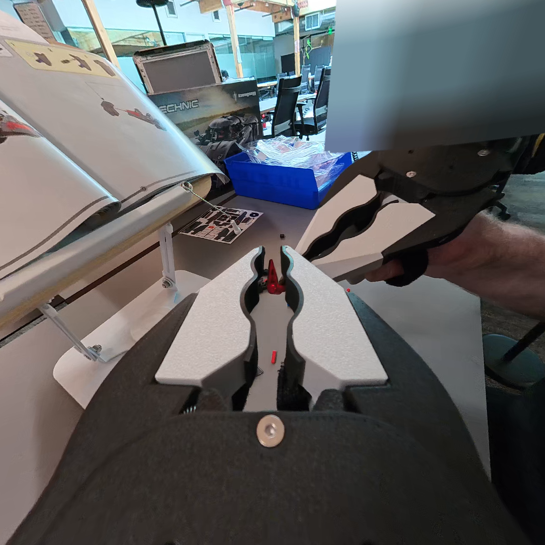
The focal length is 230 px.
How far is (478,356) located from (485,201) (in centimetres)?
21.5

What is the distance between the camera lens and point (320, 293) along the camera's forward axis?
0.094 m

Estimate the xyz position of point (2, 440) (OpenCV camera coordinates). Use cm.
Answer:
(-28.7, 17.8, 24.3)

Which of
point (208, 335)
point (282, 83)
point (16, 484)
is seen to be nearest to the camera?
point (208, 335)

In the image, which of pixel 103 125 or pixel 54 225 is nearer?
pixel 54 225

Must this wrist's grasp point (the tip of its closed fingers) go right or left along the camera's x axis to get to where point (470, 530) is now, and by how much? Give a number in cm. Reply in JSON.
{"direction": "right", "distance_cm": 3.2}

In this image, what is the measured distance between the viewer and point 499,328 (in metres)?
1.082

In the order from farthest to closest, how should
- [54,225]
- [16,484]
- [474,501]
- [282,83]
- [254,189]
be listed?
[282,83], [254,189], [16,484], [54,225], [474,501]

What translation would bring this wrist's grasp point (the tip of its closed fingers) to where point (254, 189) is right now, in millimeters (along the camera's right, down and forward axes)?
(-50, -216, 485)

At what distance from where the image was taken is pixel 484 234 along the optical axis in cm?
17.6

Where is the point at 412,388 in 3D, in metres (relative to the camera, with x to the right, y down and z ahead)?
(0.037, 0.031, 0.061)

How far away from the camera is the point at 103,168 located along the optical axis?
21.7 centimetres

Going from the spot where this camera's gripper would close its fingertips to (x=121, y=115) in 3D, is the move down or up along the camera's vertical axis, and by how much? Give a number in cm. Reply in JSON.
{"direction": "up", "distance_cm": 16.0}

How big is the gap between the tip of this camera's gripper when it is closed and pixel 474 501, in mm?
129

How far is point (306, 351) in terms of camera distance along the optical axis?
0.071 m

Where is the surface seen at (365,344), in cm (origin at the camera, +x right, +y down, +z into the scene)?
(3.0, 2.3, 7.3)

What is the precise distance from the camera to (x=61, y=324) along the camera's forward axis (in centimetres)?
21.6

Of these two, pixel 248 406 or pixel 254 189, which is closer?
pixel 248 406

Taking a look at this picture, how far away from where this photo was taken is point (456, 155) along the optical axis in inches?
5.85

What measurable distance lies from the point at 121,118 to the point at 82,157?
80 mm

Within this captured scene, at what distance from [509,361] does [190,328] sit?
1.352 meters

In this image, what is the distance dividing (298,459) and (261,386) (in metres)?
0.233

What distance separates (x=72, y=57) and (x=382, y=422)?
420mm

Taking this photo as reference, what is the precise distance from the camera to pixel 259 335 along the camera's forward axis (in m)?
0.310

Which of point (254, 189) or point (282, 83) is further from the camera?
point (282, 83)

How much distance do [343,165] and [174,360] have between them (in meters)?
0.658

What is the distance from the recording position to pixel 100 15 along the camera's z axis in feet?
15.455
